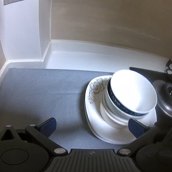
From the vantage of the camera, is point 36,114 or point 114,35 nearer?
point 36,114

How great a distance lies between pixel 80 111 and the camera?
0.30 metres

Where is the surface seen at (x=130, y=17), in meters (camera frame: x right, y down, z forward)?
(0.186, -0.304, 0.390)

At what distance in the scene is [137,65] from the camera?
0.50 meters

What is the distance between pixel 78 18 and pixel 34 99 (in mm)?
348

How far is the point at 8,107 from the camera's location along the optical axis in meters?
0.26

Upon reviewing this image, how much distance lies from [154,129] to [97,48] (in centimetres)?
45.5

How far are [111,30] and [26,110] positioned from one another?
450mm

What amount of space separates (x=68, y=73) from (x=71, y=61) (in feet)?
0.27

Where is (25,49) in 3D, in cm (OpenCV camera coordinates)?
(-20.7, -12.5, 32.0)

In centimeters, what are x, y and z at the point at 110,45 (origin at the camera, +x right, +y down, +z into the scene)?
(11.4, -19.0, 48.7)

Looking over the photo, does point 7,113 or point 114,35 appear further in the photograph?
point 114,35

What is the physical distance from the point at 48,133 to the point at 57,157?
0.219 ft

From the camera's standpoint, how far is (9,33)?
261 millimetres

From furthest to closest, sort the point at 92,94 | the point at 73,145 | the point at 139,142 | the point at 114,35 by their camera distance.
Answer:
the point at 114,35 → the point at 92,94 → the point at 73,145 → the point at 139,142

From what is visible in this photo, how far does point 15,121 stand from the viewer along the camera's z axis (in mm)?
242

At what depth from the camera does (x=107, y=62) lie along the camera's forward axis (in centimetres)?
46.3

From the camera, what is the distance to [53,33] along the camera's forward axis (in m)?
0.43

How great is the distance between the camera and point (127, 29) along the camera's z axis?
0.44 meters

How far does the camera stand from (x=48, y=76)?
0.35 m

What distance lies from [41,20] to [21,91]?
22.4 cm

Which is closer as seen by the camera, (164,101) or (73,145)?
(73,145)

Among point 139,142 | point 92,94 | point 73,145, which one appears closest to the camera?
point 139,142
